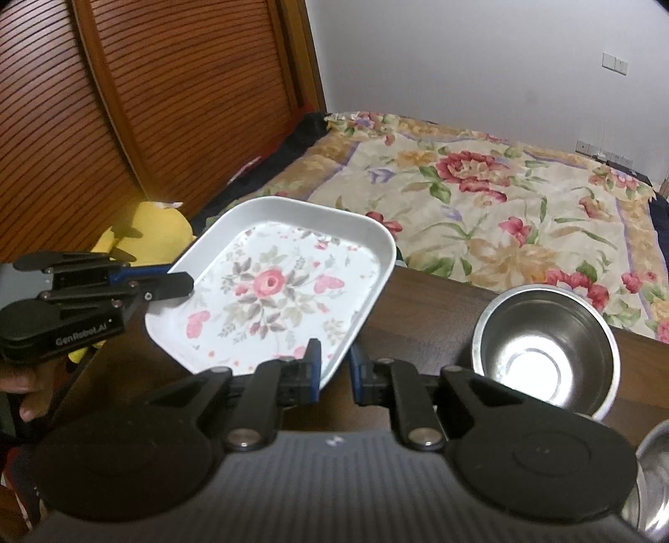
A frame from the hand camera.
what is distance of pixel x=325, y=62 to the camera
Measure in centimetres.
183.3 cm
what is distance of pixel x=495, y=100 to the camera
Measure in centimetres.
147.4 cm
what is distance of pixel x=312, y=374 to the camera
Measure in centimetres.
9.9 cm
what is distance of pixel x=508, y=117 to the camera
Measure in centimetres.
150.6 cm
what is distance of pixel x=430, y=365 to the camera
Measure in centimetres.
24.2 cm
what is distance of pixel x=505, y=49 to the camera
Measure in centimetres.
120.0 cm
